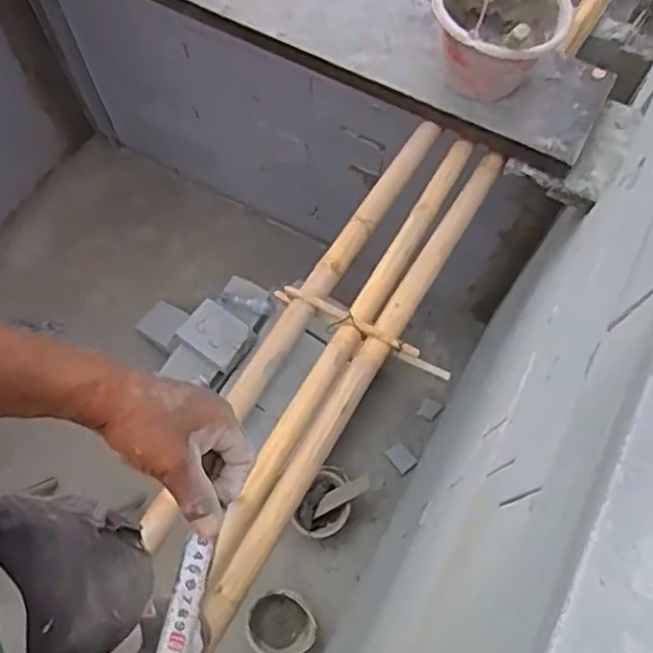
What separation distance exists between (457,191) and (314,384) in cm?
60.8

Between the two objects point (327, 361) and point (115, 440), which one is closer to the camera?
point (115, 440)

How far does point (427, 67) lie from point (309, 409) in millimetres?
876

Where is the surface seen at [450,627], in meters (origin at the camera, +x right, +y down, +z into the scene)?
(0.160, 0.388, 0.816)

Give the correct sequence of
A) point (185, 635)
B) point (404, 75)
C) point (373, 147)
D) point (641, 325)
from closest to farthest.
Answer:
1. point (185, 635)
2. point (641, 325)
3. point (404, 75)
4. point (373, 147)

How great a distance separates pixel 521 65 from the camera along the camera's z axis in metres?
1.479

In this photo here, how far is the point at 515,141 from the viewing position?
155.3cm

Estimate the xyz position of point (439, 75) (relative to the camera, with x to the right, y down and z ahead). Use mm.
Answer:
(272, -606, 1540)

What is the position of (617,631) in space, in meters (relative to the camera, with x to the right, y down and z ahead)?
(0.221, 0.232, 0.483)

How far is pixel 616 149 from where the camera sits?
5.127 ft

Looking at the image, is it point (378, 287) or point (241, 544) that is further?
point (378, 287)

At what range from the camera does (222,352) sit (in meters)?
2.658

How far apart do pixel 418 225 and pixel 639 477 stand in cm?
105.5

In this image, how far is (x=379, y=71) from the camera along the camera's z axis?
1.558 m

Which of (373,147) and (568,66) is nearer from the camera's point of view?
(568,66)

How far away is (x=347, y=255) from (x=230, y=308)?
1.372 meters

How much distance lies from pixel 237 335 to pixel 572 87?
1.591m

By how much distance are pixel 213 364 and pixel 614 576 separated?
2279mm

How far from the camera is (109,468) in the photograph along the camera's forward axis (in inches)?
57.04

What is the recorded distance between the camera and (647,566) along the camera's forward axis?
50.5 cm

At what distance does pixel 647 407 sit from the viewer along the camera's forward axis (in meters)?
0.553

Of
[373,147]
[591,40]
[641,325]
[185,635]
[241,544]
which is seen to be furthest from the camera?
[373,147]

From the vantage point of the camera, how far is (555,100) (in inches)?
60.97
